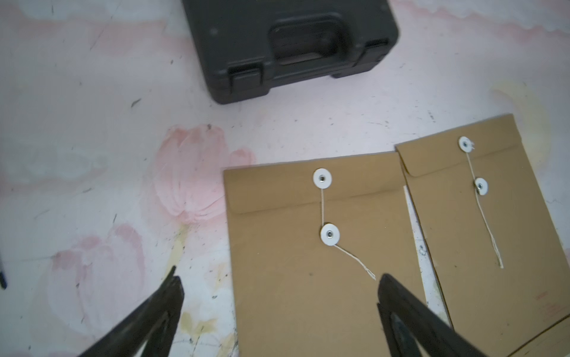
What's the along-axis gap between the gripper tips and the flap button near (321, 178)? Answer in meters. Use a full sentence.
Moving straight along its axis, the tool tip reaches the level of the flap button near (321, 178) after 0.16 meters.
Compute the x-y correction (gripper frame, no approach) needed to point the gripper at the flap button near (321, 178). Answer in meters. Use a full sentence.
Aligning the claw with the flap button near (321, 178) in gripper coordinates takes 0.05 meters right and 0.03 meters down.
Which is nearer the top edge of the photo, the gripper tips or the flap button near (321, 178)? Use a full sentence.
The flap button near (321, 178) is nearer the top of the photo than the gripper tips.
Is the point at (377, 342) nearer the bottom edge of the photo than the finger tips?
Yes.
